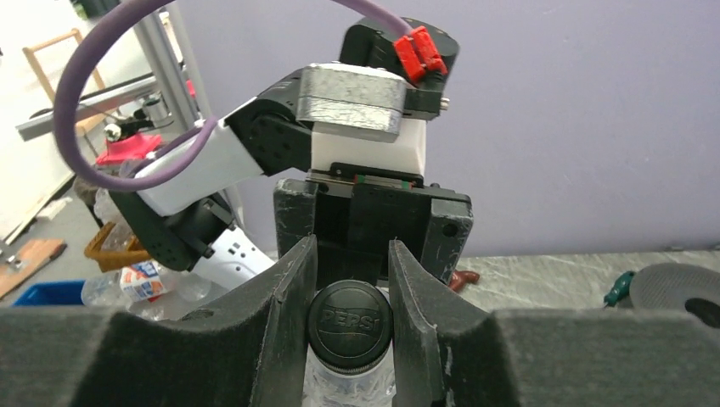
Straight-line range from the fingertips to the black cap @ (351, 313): 3.7 centimeters.
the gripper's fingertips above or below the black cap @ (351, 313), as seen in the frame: Above.
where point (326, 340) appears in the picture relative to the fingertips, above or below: Below.
